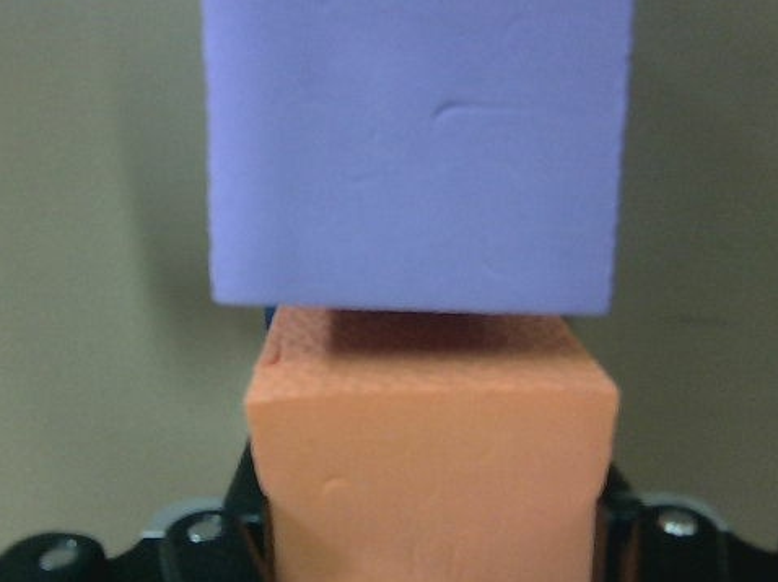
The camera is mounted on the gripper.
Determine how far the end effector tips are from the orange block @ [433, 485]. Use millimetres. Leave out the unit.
39
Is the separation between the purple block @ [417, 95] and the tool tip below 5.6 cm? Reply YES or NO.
NO.
